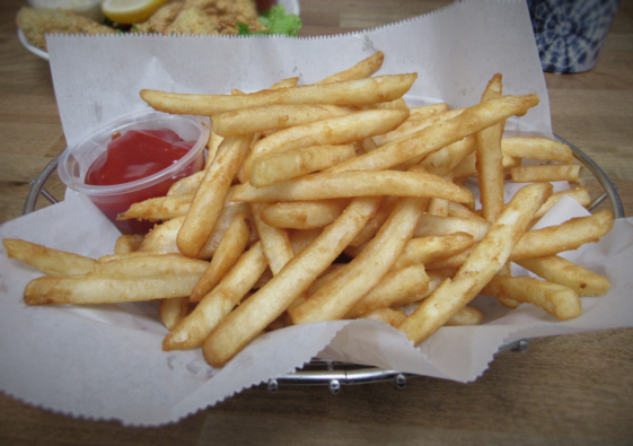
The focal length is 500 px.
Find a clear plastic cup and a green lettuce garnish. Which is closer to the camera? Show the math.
Clear plastic cup: at (137, 187), depth ≈ 20.8 cm
Green lettuce garnish: at (275, 23), depth ≈ 35.1 cm
Depths: 20.8 < 35.1
Closer to the camera: clear plastic cup
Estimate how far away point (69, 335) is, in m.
0.152
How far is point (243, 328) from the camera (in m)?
0.149
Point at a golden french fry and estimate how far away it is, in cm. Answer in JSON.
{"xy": [286, 96], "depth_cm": 17.7}
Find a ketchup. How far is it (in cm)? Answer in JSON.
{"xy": [139, 166], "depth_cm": 21.6}
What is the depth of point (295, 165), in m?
0.148
